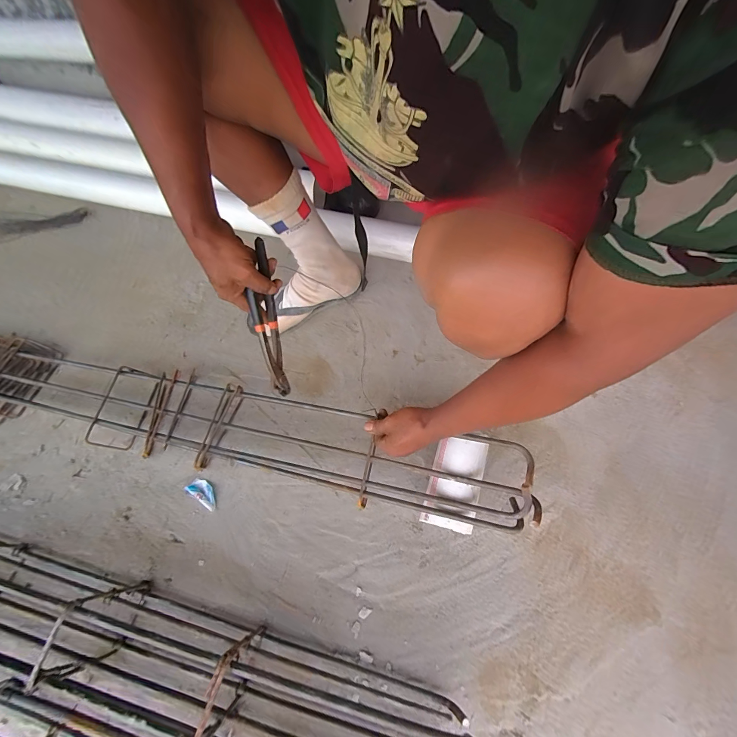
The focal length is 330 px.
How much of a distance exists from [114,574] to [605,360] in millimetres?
708

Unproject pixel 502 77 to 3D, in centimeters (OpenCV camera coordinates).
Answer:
(7.0, -15.2, 17.4)

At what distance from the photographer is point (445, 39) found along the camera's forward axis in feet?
0.549

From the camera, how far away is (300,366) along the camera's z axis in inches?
26.06

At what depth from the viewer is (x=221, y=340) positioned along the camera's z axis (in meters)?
0.693

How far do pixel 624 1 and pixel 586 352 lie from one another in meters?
0.191

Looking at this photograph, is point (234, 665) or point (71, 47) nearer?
point (234, 665)

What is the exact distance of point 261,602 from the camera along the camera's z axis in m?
0.495

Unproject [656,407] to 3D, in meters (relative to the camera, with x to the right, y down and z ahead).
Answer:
(0.535, 0.072, 0.619)

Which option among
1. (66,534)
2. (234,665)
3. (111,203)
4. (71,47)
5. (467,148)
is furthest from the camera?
(71,47)

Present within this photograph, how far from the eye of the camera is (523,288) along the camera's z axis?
0.790 feet

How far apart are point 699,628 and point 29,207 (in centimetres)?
158.6

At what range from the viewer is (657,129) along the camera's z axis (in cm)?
15.4

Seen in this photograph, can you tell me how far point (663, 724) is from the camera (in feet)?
1.415

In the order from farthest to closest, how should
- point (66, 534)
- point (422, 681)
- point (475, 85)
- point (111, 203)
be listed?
point (111, 203)
point (66, 534)
point (422, 681)
point (475, 85)

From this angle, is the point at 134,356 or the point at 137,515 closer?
the point at 137,515

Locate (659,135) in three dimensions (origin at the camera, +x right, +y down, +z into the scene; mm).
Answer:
(135, -108, 154)

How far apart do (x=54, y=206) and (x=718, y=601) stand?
1573mm

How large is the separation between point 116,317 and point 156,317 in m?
0.085

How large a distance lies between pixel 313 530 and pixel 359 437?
0.166 meters

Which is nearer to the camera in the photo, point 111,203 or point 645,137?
point 645,137

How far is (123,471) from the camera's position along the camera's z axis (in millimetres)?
583

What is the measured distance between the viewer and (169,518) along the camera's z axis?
551 mm
